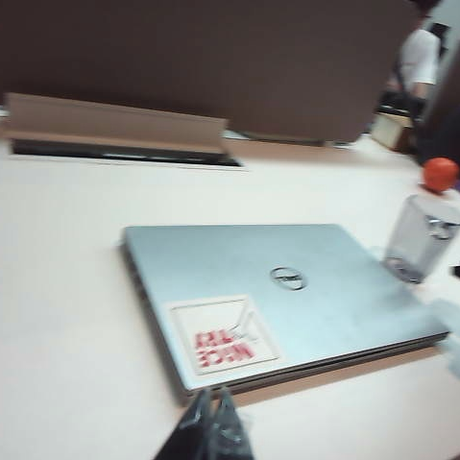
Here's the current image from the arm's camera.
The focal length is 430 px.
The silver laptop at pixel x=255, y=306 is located 340 mm from the end effector's fingertips.
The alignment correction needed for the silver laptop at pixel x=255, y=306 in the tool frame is 6 mm to the right and 196 mm down.
